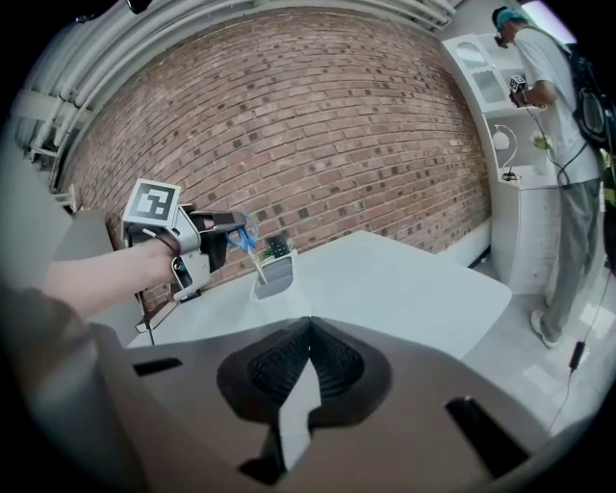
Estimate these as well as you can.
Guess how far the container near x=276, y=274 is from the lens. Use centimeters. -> Seen from the camera, the container near x=276, y=274 lies at a depth of 31.5 centimeters.
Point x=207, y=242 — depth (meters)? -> The depth of point x=207, y=242 is 0.220 meters.
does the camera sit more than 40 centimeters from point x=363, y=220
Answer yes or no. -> Yes
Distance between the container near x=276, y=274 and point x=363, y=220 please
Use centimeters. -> The segment joining the container near x=276, y=274 and point x=363, y=220 has a length of 56.9 centimeters.
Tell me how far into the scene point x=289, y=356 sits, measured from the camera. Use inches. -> Point x=289, y=356 sits 3.0 inches from the camera.
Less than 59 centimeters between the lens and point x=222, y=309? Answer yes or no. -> Yes
